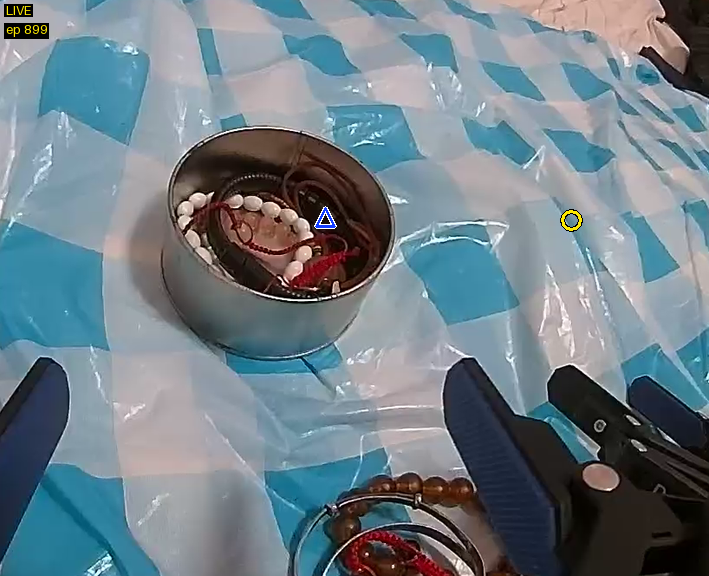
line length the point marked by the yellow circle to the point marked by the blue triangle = 18.8 centimetres
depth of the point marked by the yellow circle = 35.1 centimetres
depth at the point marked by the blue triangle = 26.6 centimetres
